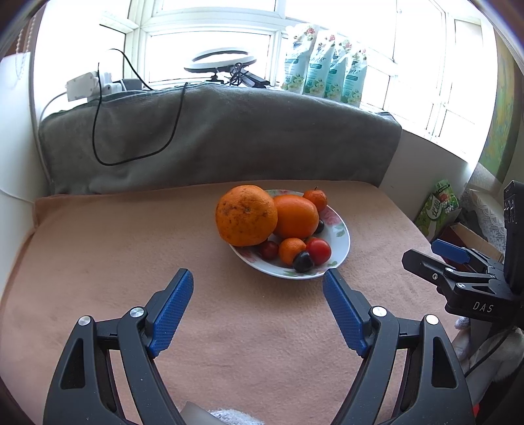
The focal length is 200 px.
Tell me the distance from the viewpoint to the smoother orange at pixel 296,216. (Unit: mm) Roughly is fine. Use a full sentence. Relative to the camera, the smoother orange at pixel 296,216 sits at a depth of 255 mm.
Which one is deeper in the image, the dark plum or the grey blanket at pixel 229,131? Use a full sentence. Depth comparison of the grey blanket at pixel 229,131 and the dark plum: the farther is the grey blanket.
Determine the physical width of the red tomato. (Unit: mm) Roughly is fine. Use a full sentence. To grasp the red tomato, the gripper must open about 27 mm.
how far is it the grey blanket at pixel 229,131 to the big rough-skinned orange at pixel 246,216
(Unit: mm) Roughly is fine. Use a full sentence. The big rough-skinned orange at pixel 246,216 lies at a distance from the grey blanket at pixel 229,131 of about 166 mm.
